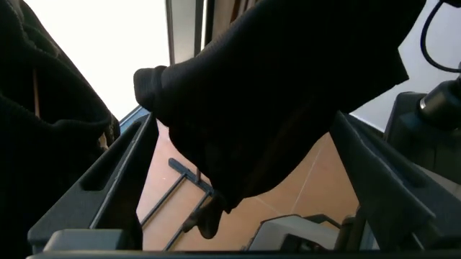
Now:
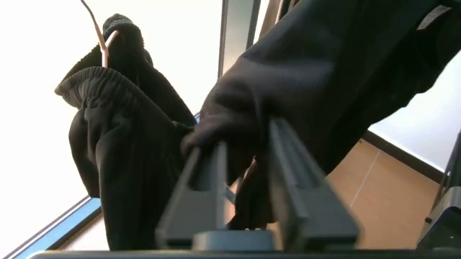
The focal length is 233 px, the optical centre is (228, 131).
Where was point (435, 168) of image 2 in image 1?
[381, 131]
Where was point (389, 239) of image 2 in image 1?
[343, 200]
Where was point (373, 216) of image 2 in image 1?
[329, 181]
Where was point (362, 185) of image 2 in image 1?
[319, 153]
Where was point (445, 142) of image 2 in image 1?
[389, 105]
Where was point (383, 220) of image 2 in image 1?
[338, 183]
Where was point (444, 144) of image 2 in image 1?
[388, 108]
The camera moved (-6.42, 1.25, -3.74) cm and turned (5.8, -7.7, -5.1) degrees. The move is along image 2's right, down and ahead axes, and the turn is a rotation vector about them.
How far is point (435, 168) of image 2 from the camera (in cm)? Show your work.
Match in image 1: (381, 131)
Lens distortion: small
Corrected for the turn = (381, 131) rotated by (-5.8, 7.7, 5.1) degrees = (430, 173)
Parallax in x = 430 - 435 = -5 px, too small to triangulate
Depth ≈ 131.4 cm
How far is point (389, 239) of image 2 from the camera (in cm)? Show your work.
Match in image 1: (343, 200)
Lens distortion: small
Corrected for the turn = (343, 200) rotated by (-5.8, 7.7, 5.1) degrees = (382, 246)
Parallax in x = 382 - 389 = -7 px, too small to triangulate
Depth ≈ 117.2 cm
